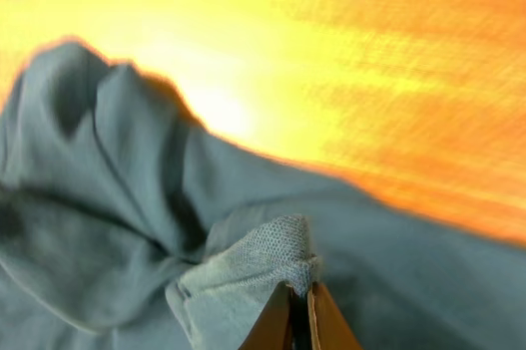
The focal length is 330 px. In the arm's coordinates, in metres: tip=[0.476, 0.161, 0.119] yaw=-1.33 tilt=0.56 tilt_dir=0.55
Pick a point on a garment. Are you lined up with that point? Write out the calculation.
Garment: at (114, 183)
Where the gripper would land: (332, 251)
Offset right in the image ≈ -0.150 m
Offset up in the image ≈ 0.044 m
Image right, in the arm's axes = (cos(yaw), sin(yaw)) = (cos(-1.33), sin(-1.33)) = (0.238, -0.971)
Image up, in the arm's axes = (-sin(yaw), cos(yaw)) = (0.971, 0.238)
Move = offset right × image right + offset up × image up = -0.150 × (0.238, -0.971) + 0.044 × (0.971, 0.238) = (0.007, 0.156) m
Target = tip + move = (0.476, 0.161) + (0.007, 0.156) = (0.483, 0.317) m
Distance to move = √(0.007² + 0.156²) = 0.156 m
Lined up (within 0.02 m)? 0.156 ≥ 0.02, so no
